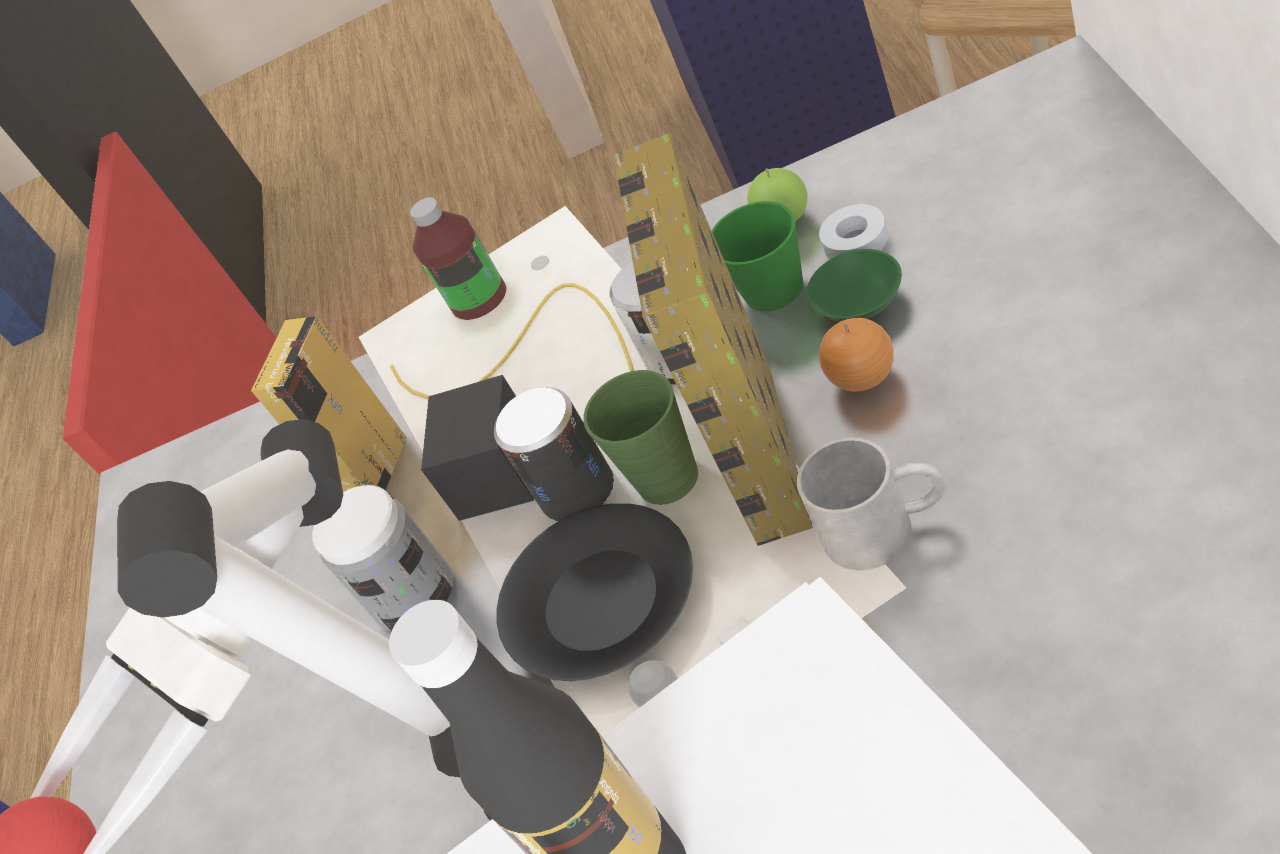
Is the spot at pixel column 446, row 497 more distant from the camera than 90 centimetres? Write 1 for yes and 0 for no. 1
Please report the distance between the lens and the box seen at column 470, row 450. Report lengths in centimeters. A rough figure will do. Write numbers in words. one hundred twenty-five centimetres
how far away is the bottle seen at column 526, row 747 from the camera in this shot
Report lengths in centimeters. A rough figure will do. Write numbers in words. fifty-seven centimetres
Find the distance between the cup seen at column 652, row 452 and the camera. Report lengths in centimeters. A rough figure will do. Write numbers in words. one hundred seventeen centimetres
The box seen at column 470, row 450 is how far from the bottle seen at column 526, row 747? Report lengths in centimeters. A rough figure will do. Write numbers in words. sixty-nine centimetres
